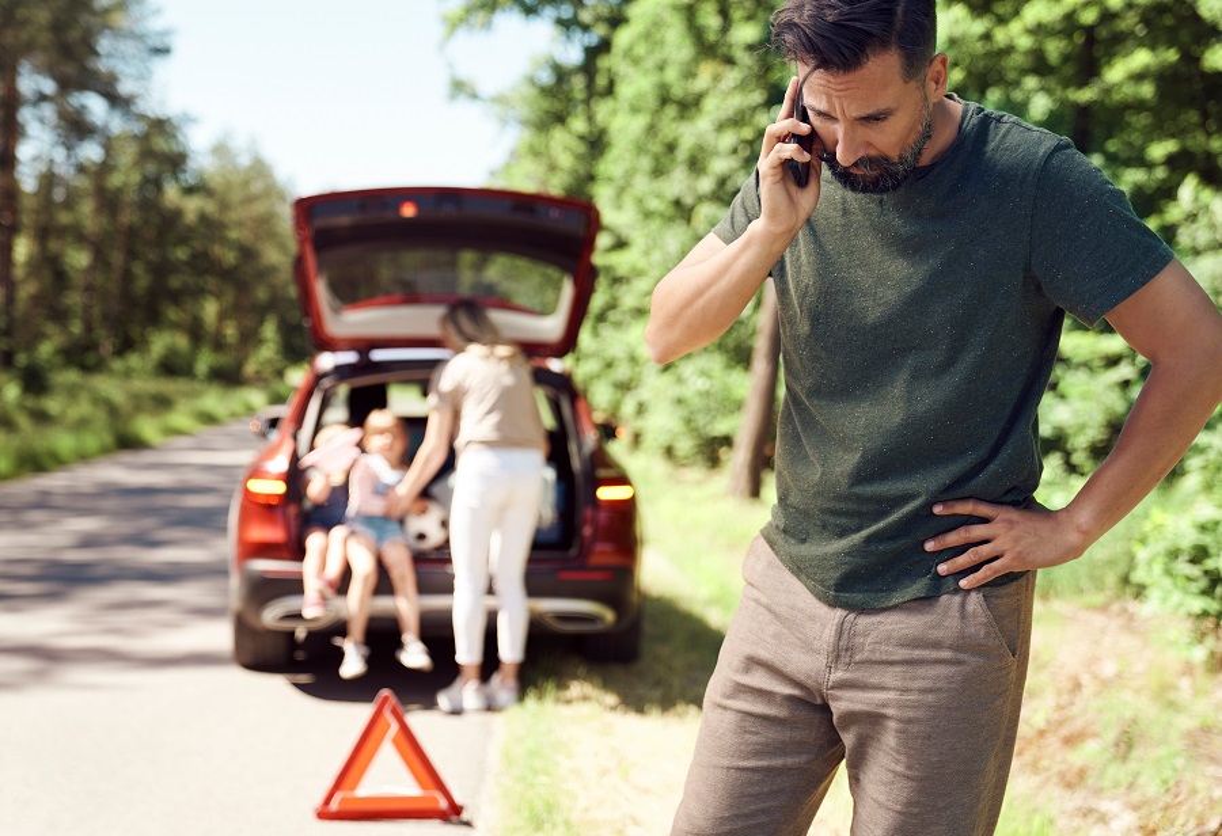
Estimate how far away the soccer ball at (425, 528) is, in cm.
637.1
